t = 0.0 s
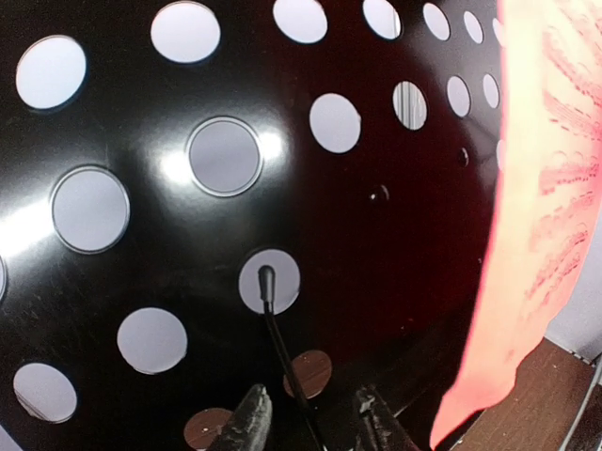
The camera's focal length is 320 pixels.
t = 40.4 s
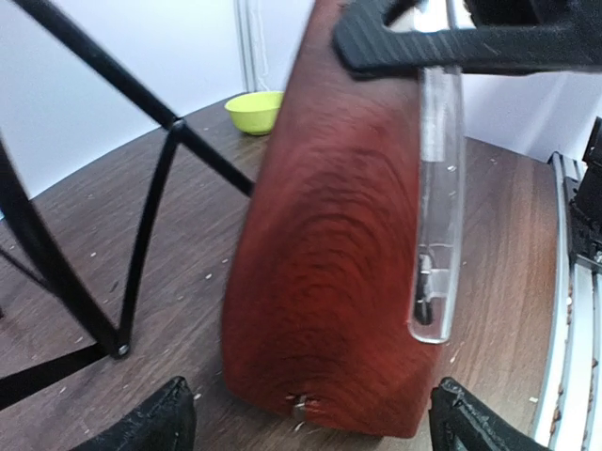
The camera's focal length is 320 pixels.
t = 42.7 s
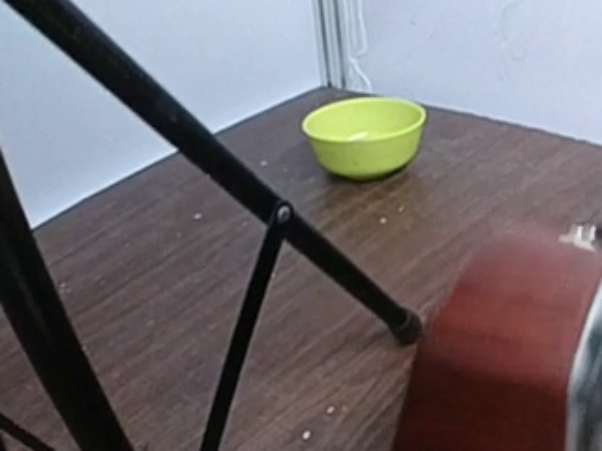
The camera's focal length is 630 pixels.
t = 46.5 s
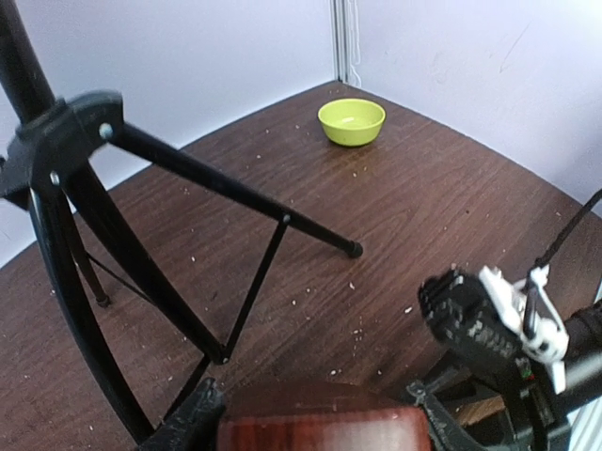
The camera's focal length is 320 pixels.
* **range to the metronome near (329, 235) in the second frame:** 10.2 cm
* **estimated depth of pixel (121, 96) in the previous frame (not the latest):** 19.9 cm
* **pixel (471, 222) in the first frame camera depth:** 15.9 cm
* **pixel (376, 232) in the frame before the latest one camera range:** 50.1 cm
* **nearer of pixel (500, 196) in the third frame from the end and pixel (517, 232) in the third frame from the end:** pixel (517, 232) in the third frame from the end
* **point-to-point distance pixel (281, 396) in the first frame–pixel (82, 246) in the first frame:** 8.7 cm
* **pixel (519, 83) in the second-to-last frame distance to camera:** 72.0 cm
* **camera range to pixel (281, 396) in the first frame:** 11.0 cm
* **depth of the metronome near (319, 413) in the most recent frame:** 6.3 cm
